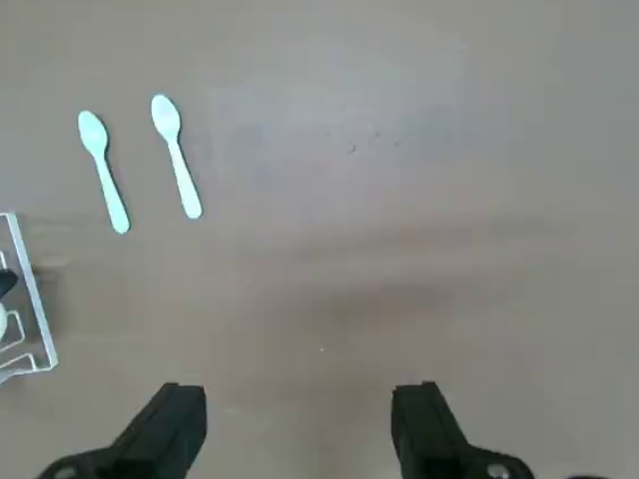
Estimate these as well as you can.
Looking through the camera, the point at (389, 272) is about 22.7 inches away.
Looking through the camera, the point at (258, 340) is about 23.9 inches away.
The depth of the point at (260, 25) is 21.1 inches.
Measured in 3D, the distance from the point at (60, 23) to the point at (584, 264) is 28.6 inches.
The camera is separated from the point at (60, 23) by 21.8 inches.
The distance from the camera to the point at (120, 167) is 22.8 inches.
From the point at (258, 340) to the point at (260, 25) it is 15.9 inches.
